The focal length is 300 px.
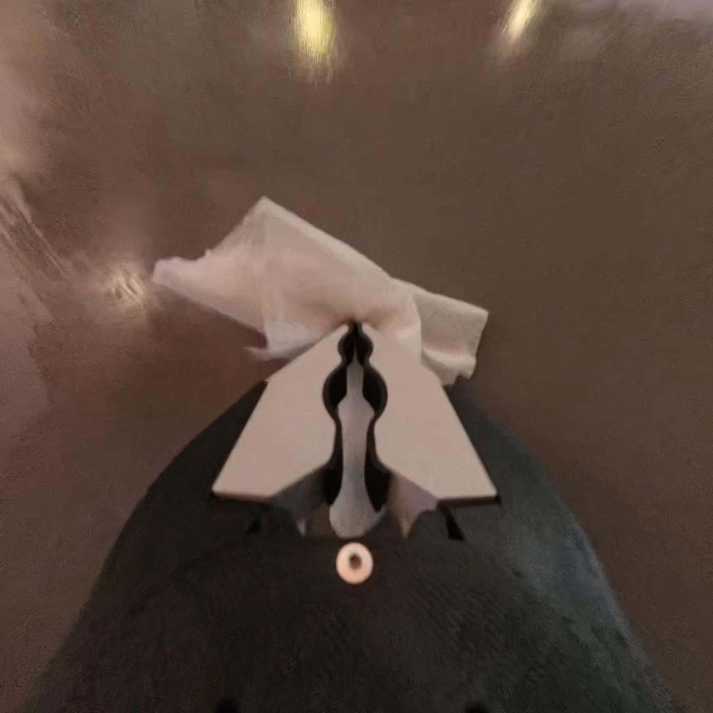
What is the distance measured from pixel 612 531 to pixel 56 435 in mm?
288

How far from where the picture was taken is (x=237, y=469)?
69 millimetres

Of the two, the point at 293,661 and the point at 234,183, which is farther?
the point at 234,183

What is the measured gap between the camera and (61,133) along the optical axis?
0.604 feet

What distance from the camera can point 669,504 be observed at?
145 mm

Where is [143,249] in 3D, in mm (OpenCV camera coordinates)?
(-123, -62, 173)

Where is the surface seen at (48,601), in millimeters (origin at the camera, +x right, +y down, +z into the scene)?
(-155, 123, 150)

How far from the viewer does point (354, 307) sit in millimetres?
133

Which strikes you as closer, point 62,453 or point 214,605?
point 214,605

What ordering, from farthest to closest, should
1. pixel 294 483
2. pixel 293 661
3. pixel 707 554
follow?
pixel 707 554
pixel 294 483
pixel 293 661

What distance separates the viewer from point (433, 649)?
0.135 ft

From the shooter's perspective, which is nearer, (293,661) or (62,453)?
(293,661)

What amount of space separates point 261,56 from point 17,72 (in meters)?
0.158

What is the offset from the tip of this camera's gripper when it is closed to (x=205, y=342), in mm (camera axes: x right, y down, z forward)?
(-83, 7, 12)

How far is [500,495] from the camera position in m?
0.064

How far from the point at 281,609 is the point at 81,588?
18.4cm

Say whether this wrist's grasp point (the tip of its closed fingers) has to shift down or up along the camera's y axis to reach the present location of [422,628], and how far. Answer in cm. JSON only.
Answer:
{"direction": "down", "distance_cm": 5.3}

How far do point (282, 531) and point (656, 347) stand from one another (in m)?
0.198

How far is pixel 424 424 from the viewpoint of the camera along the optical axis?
8.1 cm

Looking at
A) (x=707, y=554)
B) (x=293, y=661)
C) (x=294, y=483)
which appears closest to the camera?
(x=293, y=661)

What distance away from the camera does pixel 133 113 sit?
184 millimetres

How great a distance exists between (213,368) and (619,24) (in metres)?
0.311

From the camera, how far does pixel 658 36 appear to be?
0.577 feet

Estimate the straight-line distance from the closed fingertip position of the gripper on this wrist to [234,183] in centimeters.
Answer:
11.5

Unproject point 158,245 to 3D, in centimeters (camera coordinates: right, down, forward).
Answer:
(-11.4, -6.4, 17.3)

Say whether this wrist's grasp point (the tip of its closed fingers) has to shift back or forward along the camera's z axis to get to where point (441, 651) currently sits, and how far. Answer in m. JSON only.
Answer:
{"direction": "back", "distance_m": 0.112}

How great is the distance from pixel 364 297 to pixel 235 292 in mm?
61
